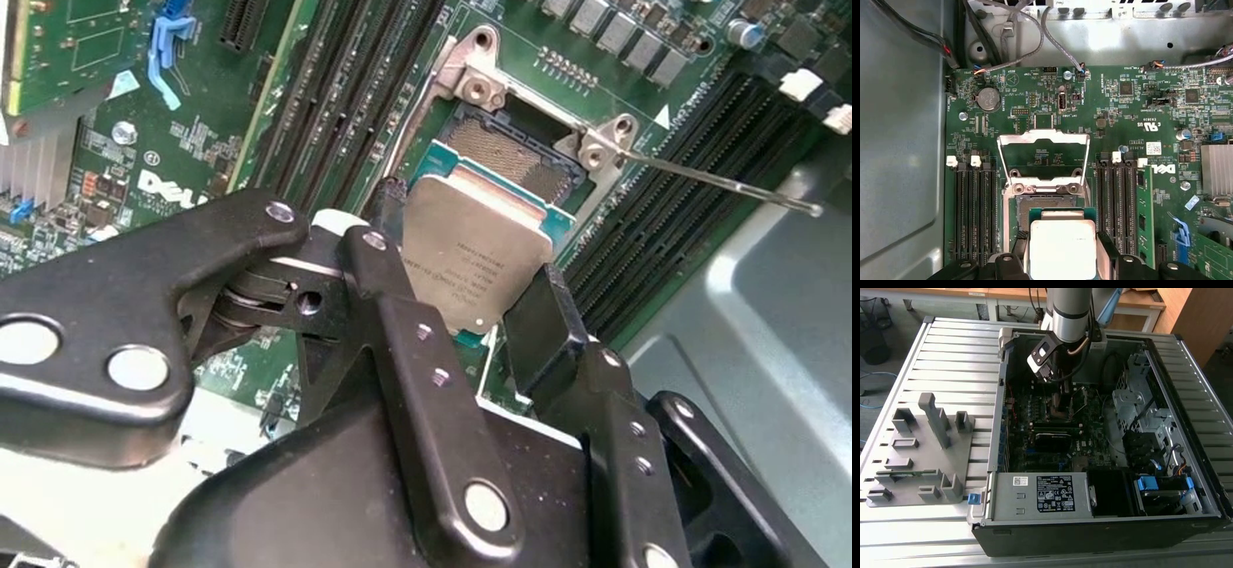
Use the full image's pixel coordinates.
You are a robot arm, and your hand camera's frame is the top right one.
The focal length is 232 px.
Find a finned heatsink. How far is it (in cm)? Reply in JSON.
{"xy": [1217, 169], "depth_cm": 18.7}
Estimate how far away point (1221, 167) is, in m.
0.188
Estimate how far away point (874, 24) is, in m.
0.127
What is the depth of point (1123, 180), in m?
0.196
